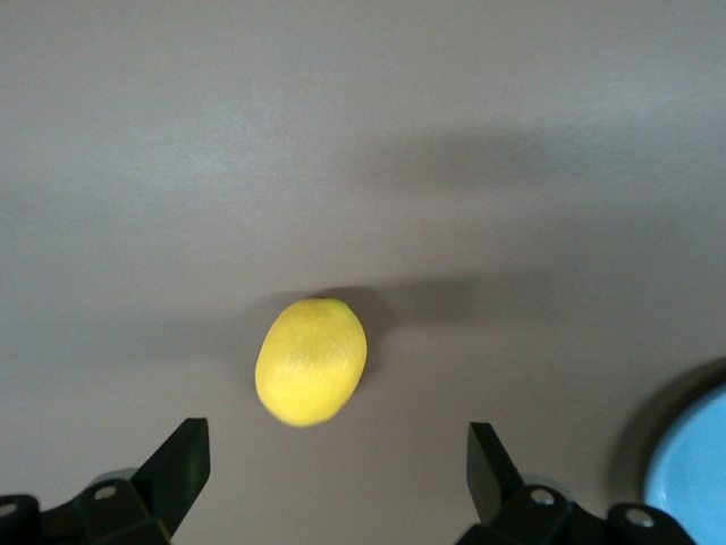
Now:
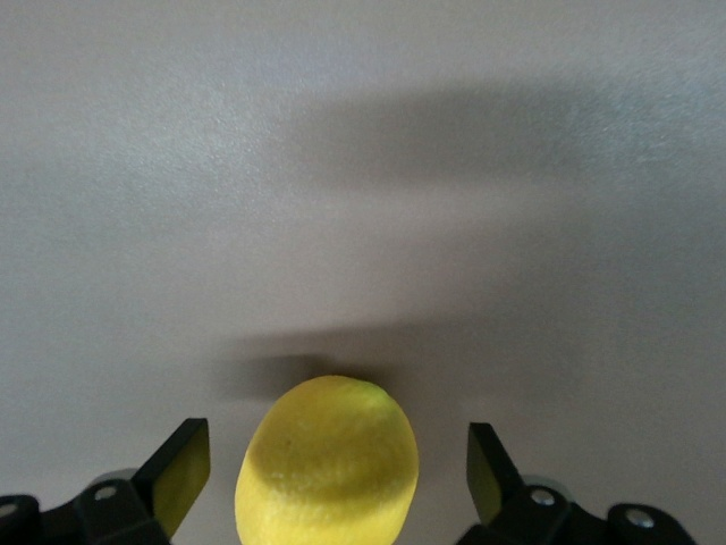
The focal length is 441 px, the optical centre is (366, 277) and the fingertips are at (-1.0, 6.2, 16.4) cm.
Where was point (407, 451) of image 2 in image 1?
[358, 335]
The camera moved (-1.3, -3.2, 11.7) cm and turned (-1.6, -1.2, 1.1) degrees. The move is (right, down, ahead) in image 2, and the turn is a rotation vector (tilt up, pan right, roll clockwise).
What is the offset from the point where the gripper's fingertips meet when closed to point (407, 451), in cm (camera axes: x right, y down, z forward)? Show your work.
In image 1: (358, 335)
Lens distortion: small
Without the rotation = (358, 335) rotated by (1.6, 1.2, -1.1) degrees = (368, 323)
Disparity in y = 323 - 451 = -128 px
Pixels from centre = 323 - 277 = 46 px
Depth = (focal length * move down - pixels from centre * move ahead) / disparity = (441 * (-3.2) - 46 * 11.7) / (-128) = (-1411.2 - 538.2) / (-128) = -1949.4 / (-128) = 15.2 cm
Right of the camera = (x - centre x) * depth / focal length = (407 - 366) * 15.2 / 441 = 1.4 cm
Down from the camera = (y - centre y) * depth / focal length = (451 - 277) * 15.2 / 441 = 6.0 cm
Offset = (right, down, depth) - fingertips = (1.4, 6.0, 15.2) - (-1.0, 6.2, 16.4) = (2.4, -0.2, -1.2) cm
Between the fingers? maybe
